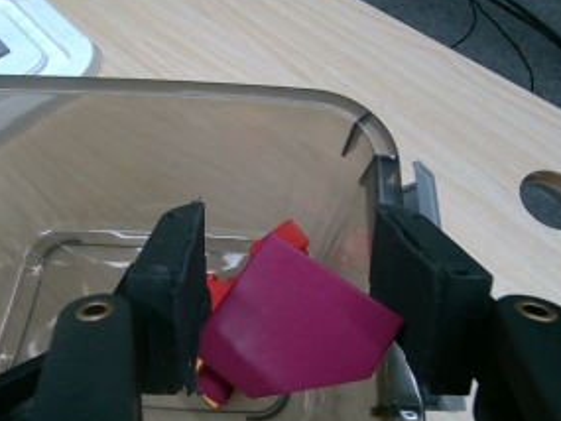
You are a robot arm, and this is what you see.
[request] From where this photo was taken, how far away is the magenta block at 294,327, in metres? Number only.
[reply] 0.088
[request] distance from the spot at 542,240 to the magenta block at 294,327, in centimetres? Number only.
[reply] 28.8
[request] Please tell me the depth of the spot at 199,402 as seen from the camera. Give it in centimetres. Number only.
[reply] 24.8
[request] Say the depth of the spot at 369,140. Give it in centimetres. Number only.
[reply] 18.2
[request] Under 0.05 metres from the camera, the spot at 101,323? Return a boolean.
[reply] false
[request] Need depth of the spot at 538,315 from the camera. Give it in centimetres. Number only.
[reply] 7.0
